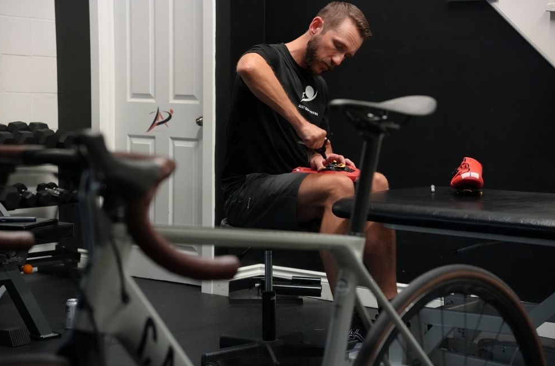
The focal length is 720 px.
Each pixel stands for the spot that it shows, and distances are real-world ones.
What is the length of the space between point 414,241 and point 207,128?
1248 mm

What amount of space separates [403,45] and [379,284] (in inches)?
63.8

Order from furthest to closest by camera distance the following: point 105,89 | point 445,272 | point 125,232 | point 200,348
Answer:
point 105,89
point 200,348
point 445,272
point 125,232

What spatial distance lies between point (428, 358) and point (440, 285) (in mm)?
140

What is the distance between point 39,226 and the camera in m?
3.17

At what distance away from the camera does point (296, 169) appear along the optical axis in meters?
2.57

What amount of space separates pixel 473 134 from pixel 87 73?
7.93 ft

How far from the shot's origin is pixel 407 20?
3564mm

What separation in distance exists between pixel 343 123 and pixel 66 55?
6.38 feet

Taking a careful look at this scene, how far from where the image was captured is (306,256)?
394cm

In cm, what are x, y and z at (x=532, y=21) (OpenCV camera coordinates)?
(113, -72, 322)

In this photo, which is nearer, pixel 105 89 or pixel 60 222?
pixel 60 222

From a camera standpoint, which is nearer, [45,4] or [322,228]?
[322,228]

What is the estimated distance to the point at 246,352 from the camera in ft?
8.54

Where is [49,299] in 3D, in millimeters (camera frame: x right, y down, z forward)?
(-1207, 615, 3829)

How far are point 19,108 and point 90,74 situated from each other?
50cm

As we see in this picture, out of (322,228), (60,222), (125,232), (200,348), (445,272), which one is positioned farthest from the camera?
(60,222)

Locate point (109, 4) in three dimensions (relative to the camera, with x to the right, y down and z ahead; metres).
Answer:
(-1.02, -1.08, 4.38)

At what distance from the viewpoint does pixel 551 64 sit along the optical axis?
3.20 metres

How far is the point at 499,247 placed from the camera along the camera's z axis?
335cm

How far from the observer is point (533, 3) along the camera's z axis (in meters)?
3.22

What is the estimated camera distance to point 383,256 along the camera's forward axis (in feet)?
7.69

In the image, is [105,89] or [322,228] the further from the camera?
[105,89]
